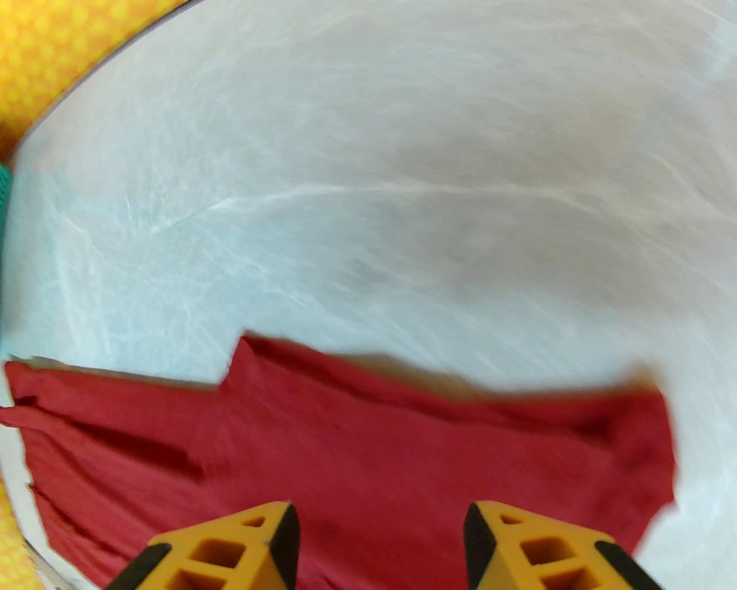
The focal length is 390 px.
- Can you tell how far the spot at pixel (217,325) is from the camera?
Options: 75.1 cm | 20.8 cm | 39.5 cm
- 20.8 cm
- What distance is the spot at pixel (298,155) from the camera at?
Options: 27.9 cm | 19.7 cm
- 19.7 cm
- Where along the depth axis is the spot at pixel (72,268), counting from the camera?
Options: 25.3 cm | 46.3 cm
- 25.3 cm
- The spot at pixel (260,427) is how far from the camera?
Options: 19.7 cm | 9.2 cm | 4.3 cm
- 19.7 cm
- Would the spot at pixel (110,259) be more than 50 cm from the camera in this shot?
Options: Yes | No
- No
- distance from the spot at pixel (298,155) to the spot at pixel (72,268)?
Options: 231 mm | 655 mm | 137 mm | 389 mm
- 231 mm
